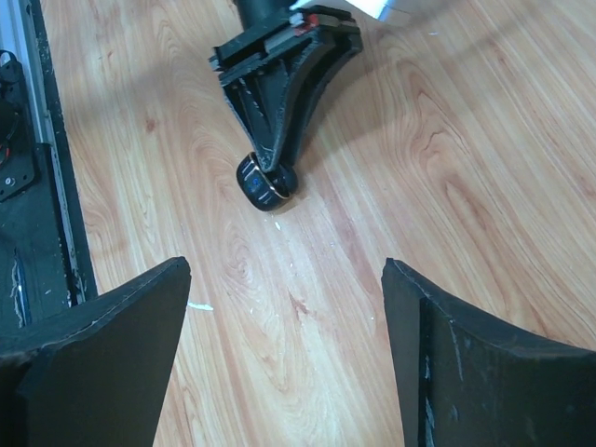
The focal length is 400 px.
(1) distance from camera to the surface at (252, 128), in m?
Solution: 0.336 m.
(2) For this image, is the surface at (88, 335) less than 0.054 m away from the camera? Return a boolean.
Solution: false
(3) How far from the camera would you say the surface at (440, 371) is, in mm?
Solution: Its depth is about 85 mm.
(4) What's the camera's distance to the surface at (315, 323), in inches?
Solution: That's 13.2 in.
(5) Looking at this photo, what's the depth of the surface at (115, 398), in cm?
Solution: Maybe 9.3 cm.
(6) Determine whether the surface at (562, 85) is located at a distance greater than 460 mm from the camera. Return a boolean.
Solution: false
